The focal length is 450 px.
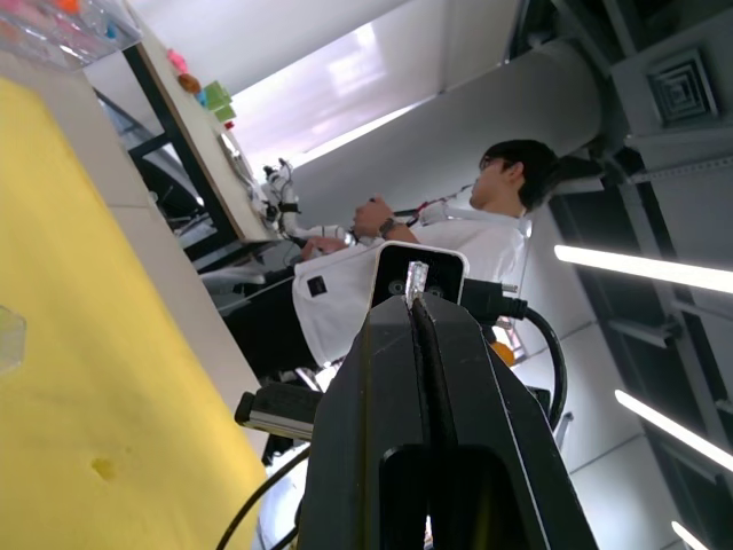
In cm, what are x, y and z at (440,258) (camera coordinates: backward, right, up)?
(-22.1, 3.9, 0.7)

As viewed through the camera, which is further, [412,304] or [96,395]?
[96,395]

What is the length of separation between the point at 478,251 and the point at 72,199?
859mm

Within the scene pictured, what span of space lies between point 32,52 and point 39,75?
0.080 ft

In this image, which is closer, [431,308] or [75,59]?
[431,308]

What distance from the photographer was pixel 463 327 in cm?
7.6

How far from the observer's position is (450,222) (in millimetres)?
1182

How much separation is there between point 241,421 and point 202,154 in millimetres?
1228

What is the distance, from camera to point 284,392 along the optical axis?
18.4 cm

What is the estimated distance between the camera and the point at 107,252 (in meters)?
0.455

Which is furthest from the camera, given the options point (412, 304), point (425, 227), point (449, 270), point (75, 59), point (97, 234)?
point (425, 227)

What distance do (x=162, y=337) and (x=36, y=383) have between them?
0.679ft

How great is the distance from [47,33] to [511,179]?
1038 millimetres

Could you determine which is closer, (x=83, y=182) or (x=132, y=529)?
(x=132, y=529)

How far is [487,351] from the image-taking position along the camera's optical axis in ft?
0.234

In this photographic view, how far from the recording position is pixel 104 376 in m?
0.345

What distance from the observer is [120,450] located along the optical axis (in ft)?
1.043

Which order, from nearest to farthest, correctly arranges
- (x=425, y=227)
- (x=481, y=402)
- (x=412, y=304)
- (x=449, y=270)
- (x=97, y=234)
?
(x=481, y=402) < (x=412, y=304) < (x=449, y=270) < (x=97, y=234) < (x=425, y=227)

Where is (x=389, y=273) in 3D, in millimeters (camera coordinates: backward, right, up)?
(-226, 14, -1)

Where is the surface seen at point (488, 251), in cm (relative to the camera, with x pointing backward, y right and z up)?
(-108.6, 30.9, 5.0)

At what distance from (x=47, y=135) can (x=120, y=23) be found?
212 mm

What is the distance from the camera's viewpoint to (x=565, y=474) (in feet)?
0.193

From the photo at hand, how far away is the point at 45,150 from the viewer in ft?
1.425
